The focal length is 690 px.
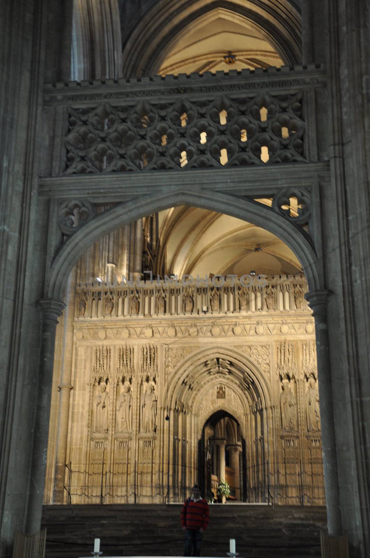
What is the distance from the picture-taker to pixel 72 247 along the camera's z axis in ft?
33.6

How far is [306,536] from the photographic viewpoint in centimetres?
1084

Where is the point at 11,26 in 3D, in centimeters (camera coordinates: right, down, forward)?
(-270, -392, 1067)

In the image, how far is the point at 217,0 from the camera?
2019 centimetres

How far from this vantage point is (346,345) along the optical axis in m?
8.91

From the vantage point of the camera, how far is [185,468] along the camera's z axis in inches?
687

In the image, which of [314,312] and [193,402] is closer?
[314,312]

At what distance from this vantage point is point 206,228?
26.9 metres

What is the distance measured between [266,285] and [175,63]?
961cm

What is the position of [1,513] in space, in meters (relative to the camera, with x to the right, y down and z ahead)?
(-2.33, 2.97, 8.71)

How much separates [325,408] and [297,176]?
11.2 ft

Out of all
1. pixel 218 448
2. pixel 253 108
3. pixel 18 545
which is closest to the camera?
pixel 18 545

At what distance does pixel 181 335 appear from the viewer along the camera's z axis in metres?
17.4

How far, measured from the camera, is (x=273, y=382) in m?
17.0

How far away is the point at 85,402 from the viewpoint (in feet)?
56.1

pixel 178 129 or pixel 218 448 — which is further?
pixel 218 448

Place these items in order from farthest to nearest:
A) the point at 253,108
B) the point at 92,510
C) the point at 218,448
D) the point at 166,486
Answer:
the point at 218,448 > the point at 166,486 > the point at 92,510 > the point at 253,108

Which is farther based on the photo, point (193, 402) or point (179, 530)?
point (193, 402)

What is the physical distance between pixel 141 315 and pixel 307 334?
165 inches

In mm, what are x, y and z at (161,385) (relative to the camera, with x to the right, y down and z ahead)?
(-586, 2678, 17234)

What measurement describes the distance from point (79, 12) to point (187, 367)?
379 inches

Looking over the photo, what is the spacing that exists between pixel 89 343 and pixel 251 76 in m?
9.00

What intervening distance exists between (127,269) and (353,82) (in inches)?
443
